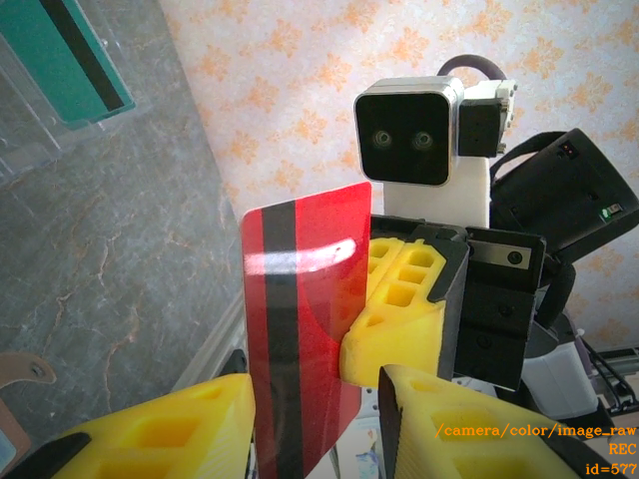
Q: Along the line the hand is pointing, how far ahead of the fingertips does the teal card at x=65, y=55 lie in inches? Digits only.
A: 8.4
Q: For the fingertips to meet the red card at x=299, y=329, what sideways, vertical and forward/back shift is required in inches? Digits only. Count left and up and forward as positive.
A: (0.2, 0.3, 0.5)
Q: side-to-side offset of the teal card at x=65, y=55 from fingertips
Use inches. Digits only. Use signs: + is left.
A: 6.7
